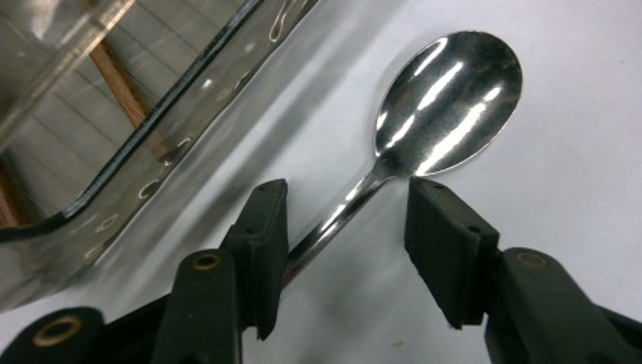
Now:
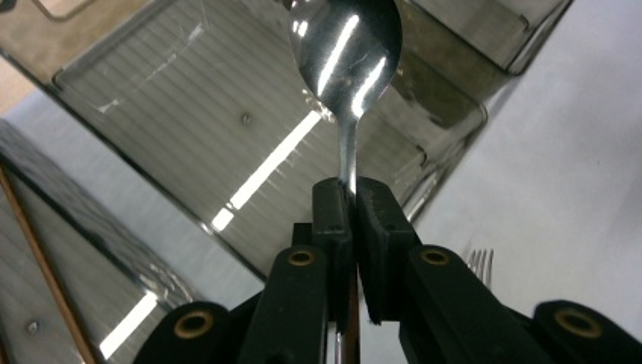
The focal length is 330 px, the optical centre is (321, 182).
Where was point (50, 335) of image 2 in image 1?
out of view
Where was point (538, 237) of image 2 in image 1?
out of view
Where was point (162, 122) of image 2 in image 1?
out of view
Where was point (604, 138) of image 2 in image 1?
out of view
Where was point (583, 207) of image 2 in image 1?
out of view
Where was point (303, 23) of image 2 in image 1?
moved
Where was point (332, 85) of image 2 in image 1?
moved
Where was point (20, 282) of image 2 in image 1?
out of view
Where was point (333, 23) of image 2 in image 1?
moved
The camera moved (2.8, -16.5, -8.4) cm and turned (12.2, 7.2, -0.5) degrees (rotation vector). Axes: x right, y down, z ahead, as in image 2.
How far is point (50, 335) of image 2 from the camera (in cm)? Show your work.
Match in image 1: out of view, so can't triangulate
Depth ≈ 20.1 cm
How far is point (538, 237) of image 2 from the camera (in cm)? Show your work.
Match in image 1: out of view, so can't triangulate
Depth ≈ 25.7 cm
